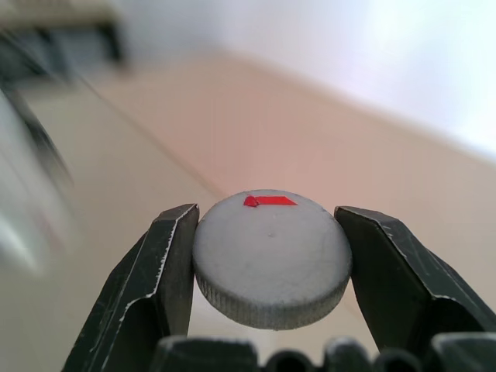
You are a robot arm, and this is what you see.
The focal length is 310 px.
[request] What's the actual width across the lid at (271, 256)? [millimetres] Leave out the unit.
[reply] 43
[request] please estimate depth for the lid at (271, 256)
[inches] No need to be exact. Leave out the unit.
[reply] 3
